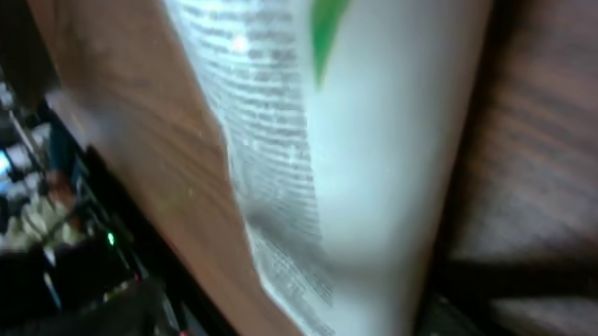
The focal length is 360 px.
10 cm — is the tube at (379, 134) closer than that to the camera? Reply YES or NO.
YES

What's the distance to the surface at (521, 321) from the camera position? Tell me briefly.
The depth is 8 cm.

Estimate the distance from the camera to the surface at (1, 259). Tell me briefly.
It's roughly 29 cm from the lens.

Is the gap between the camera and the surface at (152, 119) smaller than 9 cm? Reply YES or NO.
NO

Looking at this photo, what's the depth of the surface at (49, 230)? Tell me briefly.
Depth: 36 cm.

